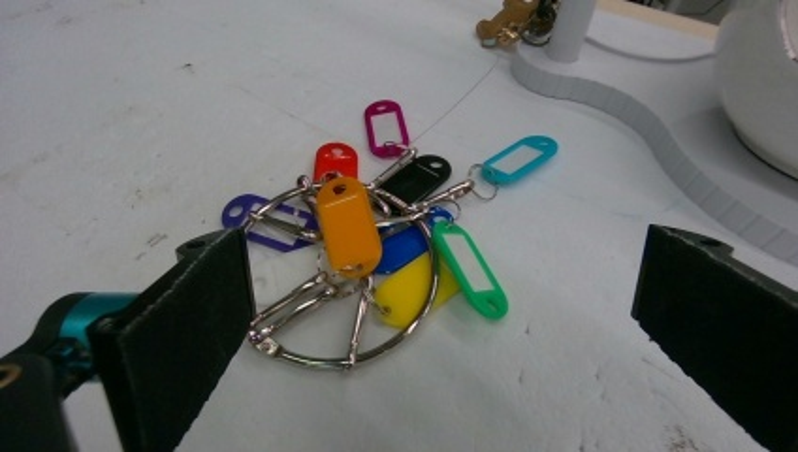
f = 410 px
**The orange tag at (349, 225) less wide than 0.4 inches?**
no

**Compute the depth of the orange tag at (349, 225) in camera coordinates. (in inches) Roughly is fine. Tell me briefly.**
About 6 inches from the camera.

